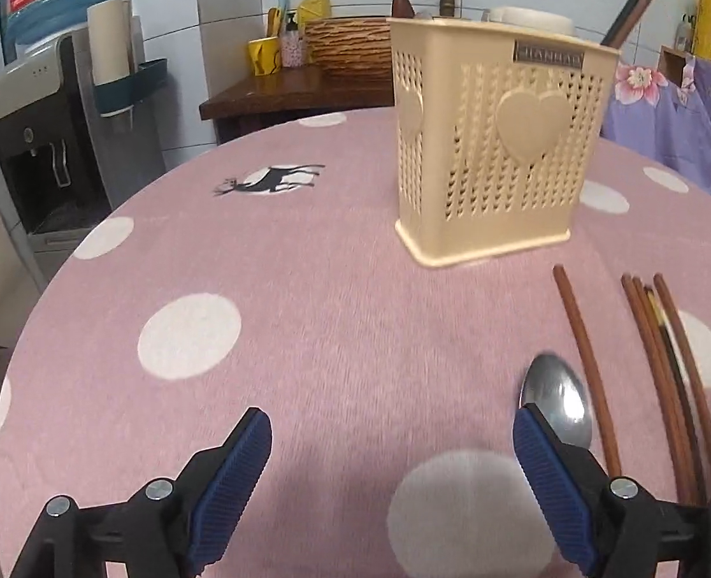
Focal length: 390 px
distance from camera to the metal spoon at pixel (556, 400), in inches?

5.9in

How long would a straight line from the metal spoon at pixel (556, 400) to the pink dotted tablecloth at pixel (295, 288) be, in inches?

6.5in

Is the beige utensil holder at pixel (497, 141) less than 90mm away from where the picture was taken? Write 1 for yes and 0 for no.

0

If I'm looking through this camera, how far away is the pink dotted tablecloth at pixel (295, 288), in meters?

0.244m

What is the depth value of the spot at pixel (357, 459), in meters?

0.156m

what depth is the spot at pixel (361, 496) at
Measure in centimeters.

14.3cm

